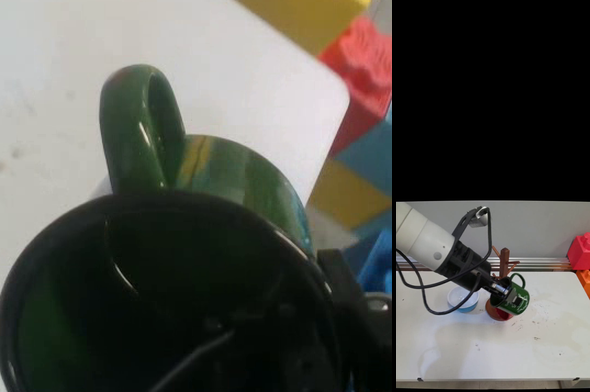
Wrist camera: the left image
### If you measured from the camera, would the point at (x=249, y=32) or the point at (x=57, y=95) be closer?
The point at (x=57, y=95).

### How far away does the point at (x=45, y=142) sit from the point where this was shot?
Roughly 52.0 cm.

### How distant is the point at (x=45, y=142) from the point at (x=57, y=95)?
Roughly 4.6 cm.

